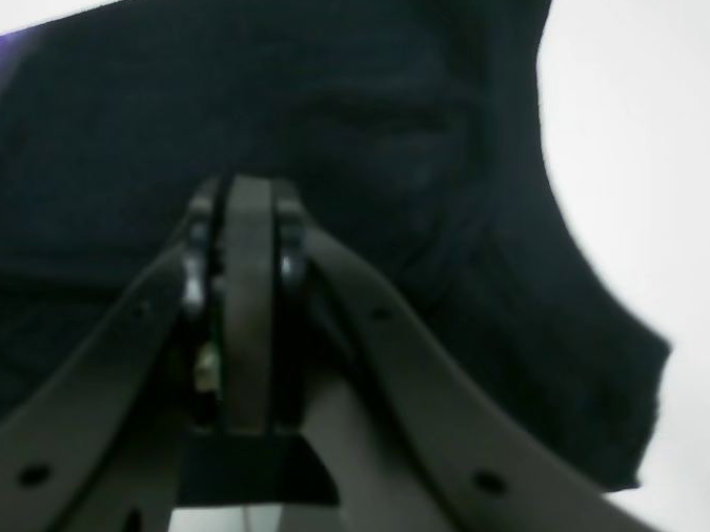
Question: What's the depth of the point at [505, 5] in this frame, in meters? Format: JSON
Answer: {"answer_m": 0.229}

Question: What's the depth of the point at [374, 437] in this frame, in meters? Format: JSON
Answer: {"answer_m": 0.075}

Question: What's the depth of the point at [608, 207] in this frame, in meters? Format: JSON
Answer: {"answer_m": 0.235}

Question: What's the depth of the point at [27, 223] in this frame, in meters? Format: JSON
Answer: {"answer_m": 0.199}

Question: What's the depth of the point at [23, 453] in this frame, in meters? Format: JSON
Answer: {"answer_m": 0.057}

